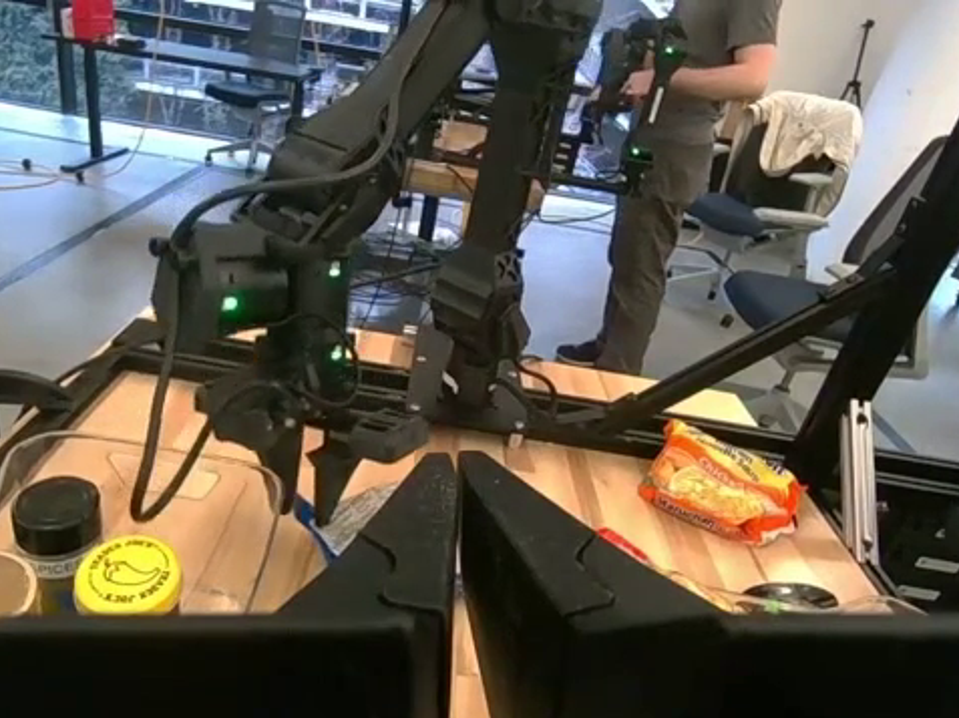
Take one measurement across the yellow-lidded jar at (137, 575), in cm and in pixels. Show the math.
Real span ≈ 4.8 cm
Endpoints: (77, 575), (181, 575)
Span in pixels = 181 - 77 = 104 px
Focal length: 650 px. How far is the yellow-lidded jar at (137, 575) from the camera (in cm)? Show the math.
Depth = focal length * real span / span in pixels = 650 * 4.8 / 104 = 30.0 cm
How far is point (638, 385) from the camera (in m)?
0.814
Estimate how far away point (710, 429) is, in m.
0.711
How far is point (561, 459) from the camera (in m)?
0.660
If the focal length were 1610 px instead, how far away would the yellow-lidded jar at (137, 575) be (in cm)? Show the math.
Depth = focal length * real span / span in pixels = 1610 * 4.8 / 104 = 74.3 cm
